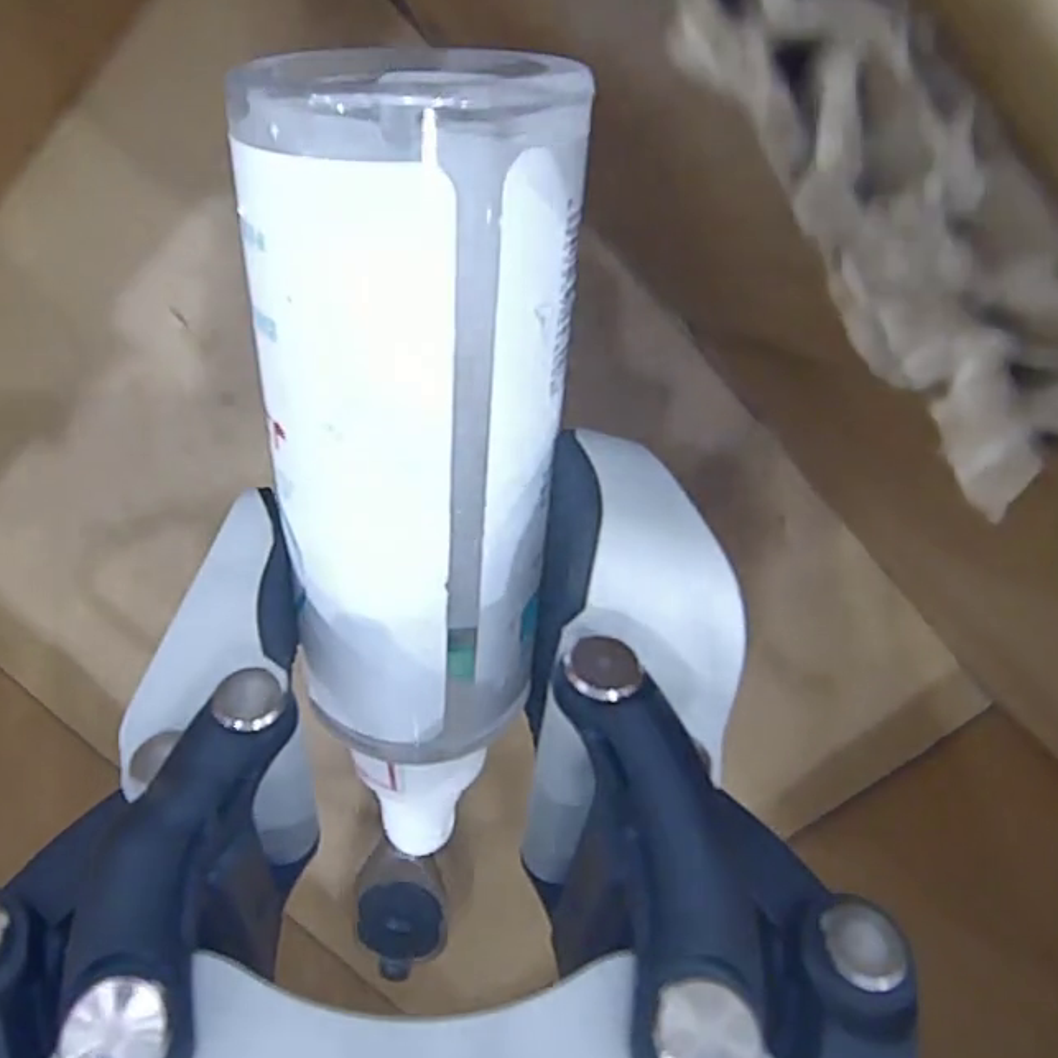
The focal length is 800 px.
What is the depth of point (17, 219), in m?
0.206
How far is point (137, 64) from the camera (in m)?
0.192
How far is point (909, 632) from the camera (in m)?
0.217
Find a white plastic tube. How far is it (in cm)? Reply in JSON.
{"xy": [412, 191], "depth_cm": 7.6}
